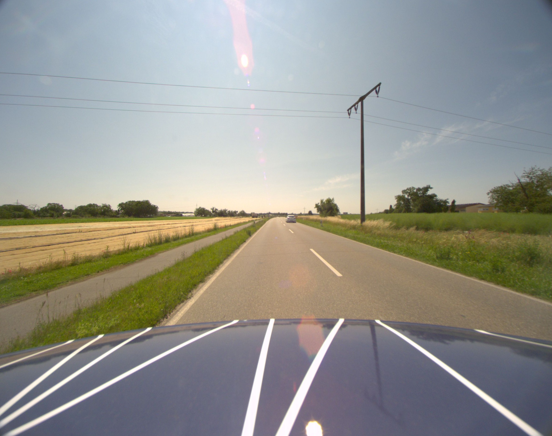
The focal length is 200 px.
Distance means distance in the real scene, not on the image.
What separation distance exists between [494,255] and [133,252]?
1572 centimetres

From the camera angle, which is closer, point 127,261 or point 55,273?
point 55,273

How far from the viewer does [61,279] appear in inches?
260

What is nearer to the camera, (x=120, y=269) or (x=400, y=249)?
(x=120, y=269)

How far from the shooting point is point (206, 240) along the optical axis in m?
17.6

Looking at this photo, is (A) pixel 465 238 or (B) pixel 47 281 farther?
(A) pixel 465 238

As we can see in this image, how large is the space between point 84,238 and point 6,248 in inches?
282

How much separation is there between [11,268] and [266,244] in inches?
437

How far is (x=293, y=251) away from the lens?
30.2ft

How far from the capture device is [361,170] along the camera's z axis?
17830 mm

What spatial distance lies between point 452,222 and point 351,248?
12102 mm

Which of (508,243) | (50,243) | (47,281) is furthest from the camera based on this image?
(50,243)

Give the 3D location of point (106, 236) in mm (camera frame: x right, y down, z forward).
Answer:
(-18833, 2056, 22487)

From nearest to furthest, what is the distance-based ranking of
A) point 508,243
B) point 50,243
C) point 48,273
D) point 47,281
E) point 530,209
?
point 47,281, point 48,273, point 508,243, point 50,243, point 530,209

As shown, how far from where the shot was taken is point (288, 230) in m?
20.9

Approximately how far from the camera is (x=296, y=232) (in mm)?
18874

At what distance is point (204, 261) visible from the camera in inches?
290

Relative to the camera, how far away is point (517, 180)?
36.2 m

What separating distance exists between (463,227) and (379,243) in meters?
10.0

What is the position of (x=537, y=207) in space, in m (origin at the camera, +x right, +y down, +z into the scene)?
(39.24, -1.60, 31.35)

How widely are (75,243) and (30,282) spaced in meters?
15.5

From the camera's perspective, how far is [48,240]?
20.0 meters

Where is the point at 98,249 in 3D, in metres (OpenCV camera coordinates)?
(-11.79, 2.11, 13.49)
